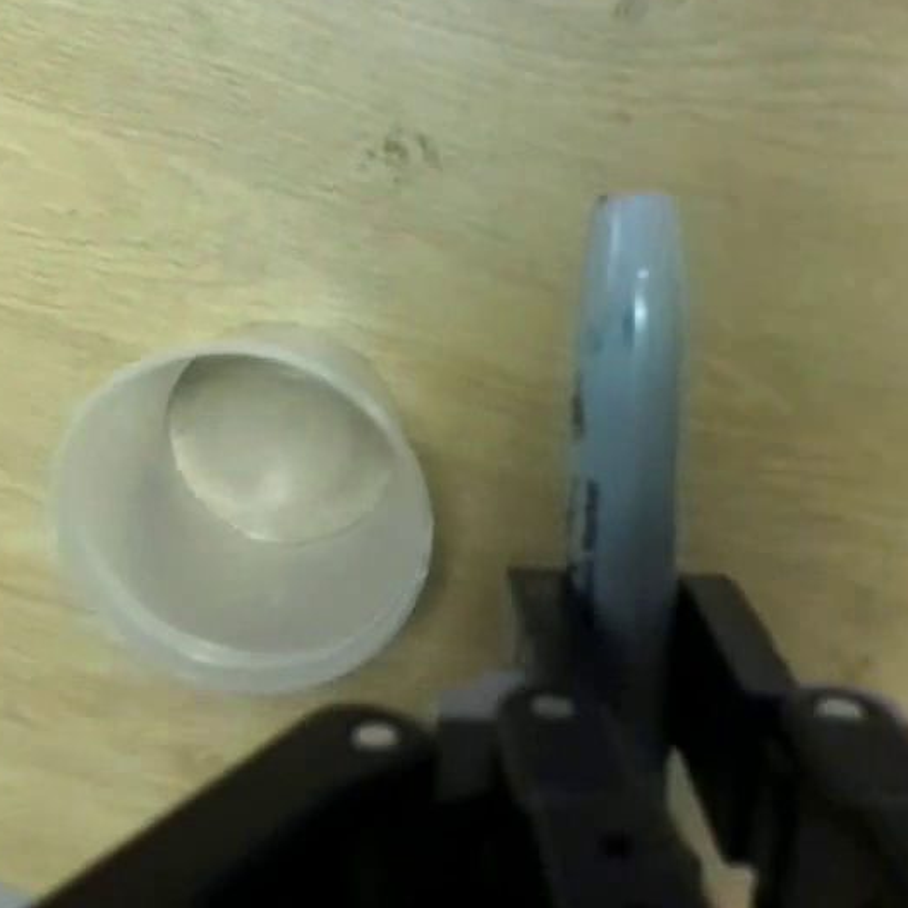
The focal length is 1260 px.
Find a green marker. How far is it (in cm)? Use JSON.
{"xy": [629, 417], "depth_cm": 15.4}
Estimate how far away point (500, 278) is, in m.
0.419
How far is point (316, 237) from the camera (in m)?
0.420
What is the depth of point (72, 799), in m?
0.534
